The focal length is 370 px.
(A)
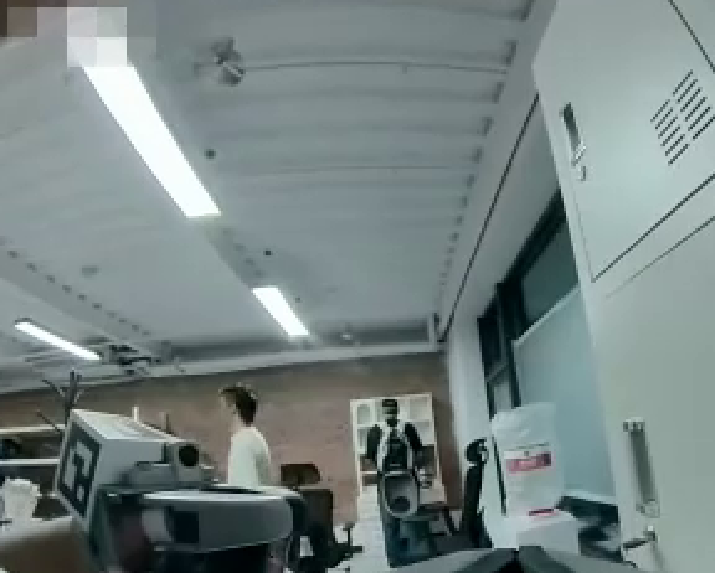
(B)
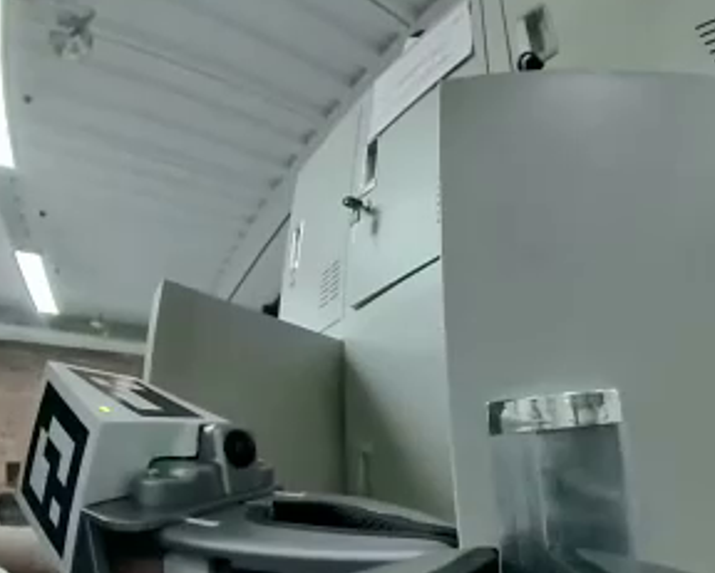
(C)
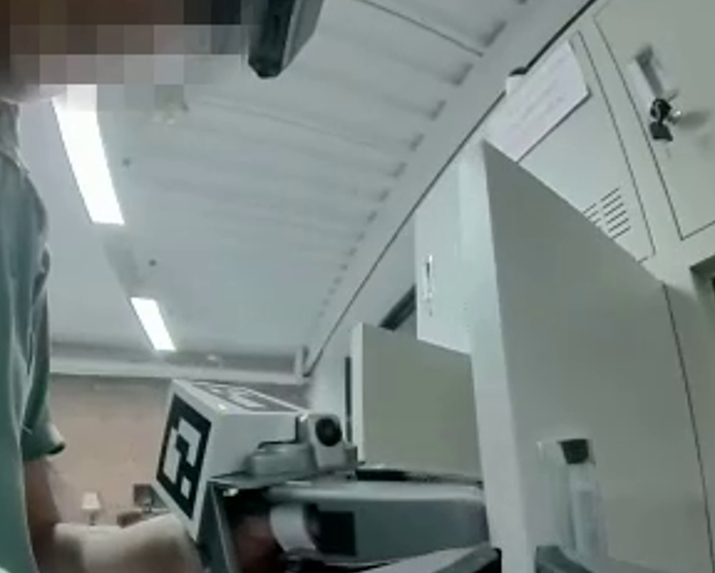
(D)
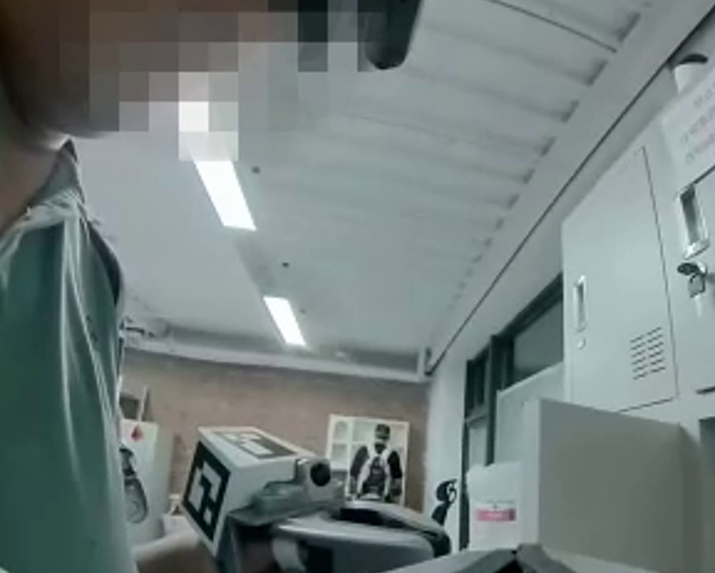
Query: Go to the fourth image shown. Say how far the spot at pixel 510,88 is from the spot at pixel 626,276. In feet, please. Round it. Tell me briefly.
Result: roughly 5 ft
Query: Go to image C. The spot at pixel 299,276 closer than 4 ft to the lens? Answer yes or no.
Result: no
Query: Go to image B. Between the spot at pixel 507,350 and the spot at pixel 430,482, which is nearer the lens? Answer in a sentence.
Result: The spot at pixel 507,350 is the nearer one.
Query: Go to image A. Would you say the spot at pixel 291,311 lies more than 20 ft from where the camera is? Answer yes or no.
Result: no
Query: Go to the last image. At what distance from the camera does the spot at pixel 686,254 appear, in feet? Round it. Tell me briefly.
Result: 1 ft or so.
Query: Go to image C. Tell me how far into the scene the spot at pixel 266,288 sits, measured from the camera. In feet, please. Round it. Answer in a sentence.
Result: It's roughly 12 ft from the lens.
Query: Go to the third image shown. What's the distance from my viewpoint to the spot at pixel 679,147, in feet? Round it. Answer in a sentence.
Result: The depth is 1 ft.
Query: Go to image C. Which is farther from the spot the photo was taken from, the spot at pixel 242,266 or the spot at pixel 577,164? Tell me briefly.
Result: Probably the spot at pixel 242,266.
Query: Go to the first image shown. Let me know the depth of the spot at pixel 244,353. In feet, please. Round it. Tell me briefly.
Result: Close to 16 ft.
